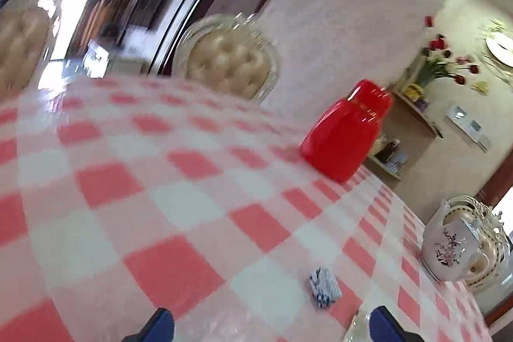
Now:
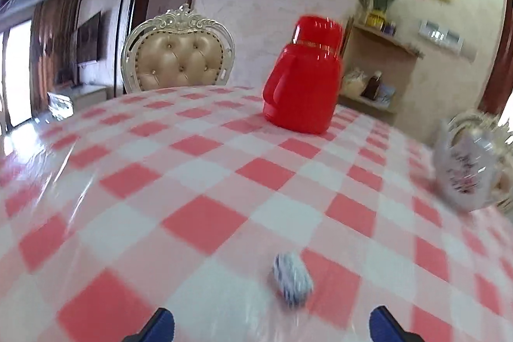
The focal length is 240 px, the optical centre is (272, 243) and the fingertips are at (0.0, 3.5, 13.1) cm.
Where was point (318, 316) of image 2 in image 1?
[336, 320]
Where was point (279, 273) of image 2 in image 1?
[318, 279]
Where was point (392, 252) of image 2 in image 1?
[383, 293]
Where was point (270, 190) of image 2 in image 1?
[305, 218]
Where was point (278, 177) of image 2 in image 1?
[310, 210]
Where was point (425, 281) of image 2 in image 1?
[403, 321]
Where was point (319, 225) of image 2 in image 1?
[337, 256]
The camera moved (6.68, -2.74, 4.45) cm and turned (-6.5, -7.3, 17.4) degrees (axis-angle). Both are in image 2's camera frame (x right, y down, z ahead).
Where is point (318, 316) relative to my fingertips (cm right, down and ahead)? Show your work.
Same point in image 1: (336, 320)
Lens distortion: too large to triangulate
Depth ≈ 15.8 cm
Right of the camera ≈ 3.2 cm
Down from the camera ≈ 5.1 cm
From the fingertips = (right, down, depth) - fingertips = (3.2, 5.1, 15.8) - (0.0, 3.5, 13.1) = (3.2, 1.6, 2.7) cm
Is that point where the fingertips would close? no
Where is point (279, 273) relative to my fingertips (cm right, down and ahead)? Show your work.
Same point in image 1: (318, 279)
Lens distortion: small
With the camera's turn undone = (318, 279) rotated by (6.5, 7.3, -17.4) degrees = (355, 232)
Shift in x = 355 - 279 = 76 px
Pixels from centre = 355 - 272 = 83 px
Depth = (focal length · move right - pixels from centre · move ahead) / shift = (240 · 6.68 - 83 · 4.45) / 76 = (1603.2 - 369.35) / 76 = 1233.85 / 76 = 16.2 cm
Right of the camera = (x - centre x) · depth / focal length = (279 - 272) · 16.2 / 240 = 0.5 cm
Down from the camera = (y - centre y) · depth / focal length = (273 - 243) · 16.2 / 240 = 2.0 cm
From the fingertips = (right, down, depth) - fingertips = (0.5, 2.0, 16.2) - (0.0, 3.5, 13.1) = (0.5, -1.5, 3.1) cm
Is that point where the fingertips would close? no
